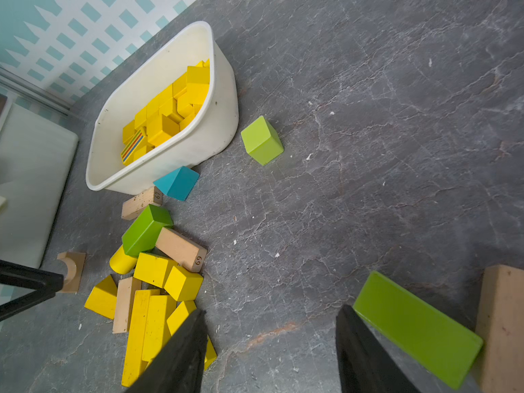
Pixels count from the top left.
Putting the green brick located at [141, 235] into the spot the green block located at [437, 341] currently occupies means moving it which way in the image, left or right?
Right
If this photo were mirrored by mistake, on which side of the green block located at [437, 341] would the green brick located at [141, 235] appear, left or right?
Right
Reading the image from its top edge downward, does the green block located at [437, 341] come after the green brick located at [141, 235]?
Yes
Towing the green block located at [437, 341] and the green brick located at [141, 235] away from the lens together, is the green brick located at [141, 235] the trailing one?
No
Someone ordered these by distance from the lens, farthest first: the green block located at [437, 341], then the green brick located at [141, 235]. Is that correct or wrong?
Wrong
